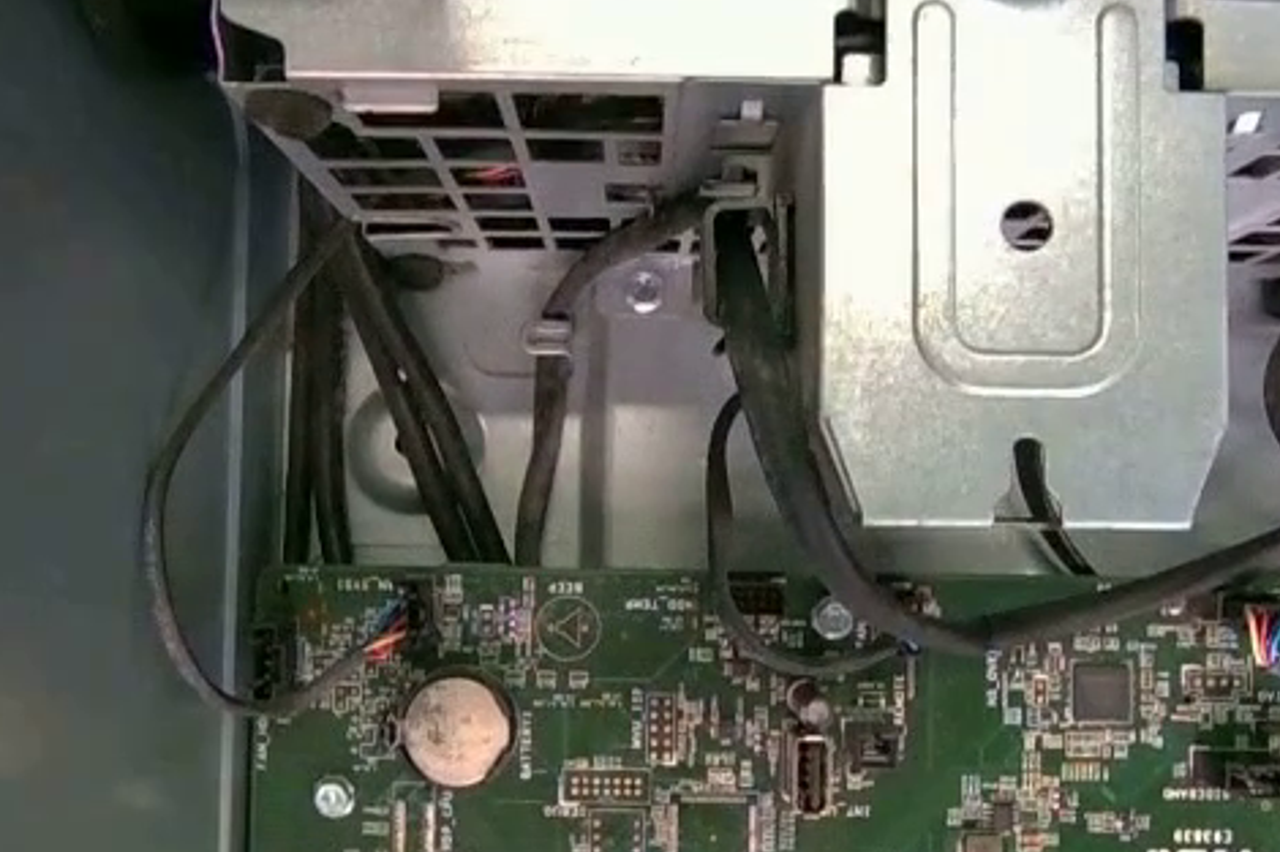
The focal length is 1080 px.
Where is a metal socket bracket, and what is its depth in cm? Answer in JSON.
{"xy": [1019, 240], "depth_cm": 12.9}
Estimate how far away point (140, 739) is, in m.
0.168
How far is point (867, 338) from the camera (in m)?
0.128
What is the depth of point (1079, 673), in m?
0.208
